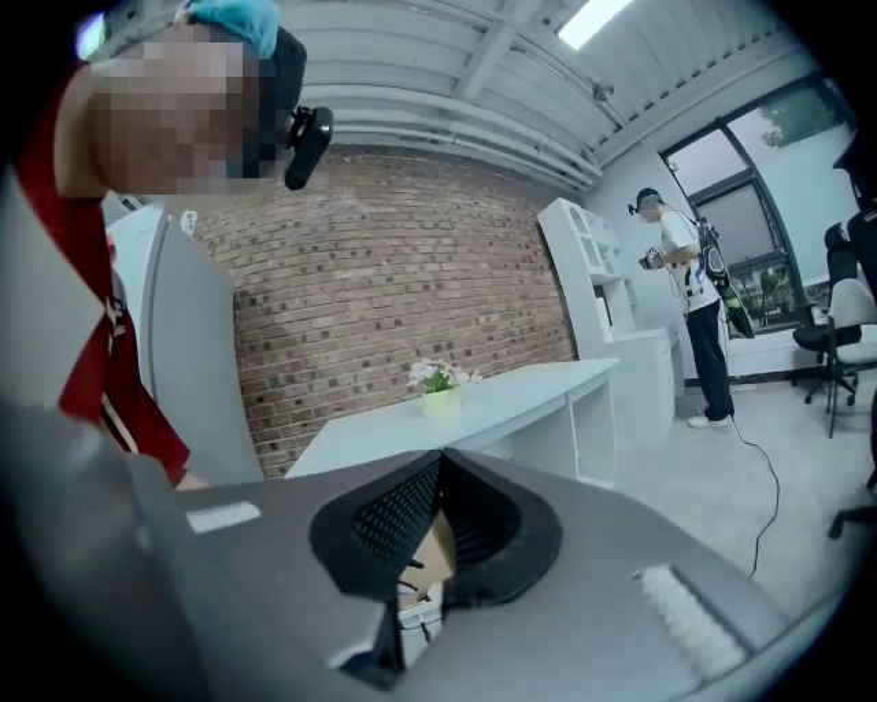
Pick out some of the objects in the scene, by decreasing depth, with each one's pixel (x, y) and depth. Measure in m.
- white cabinet: [599, 248], 1.494 m
- white flower pot: [446, 405], 0.614 m

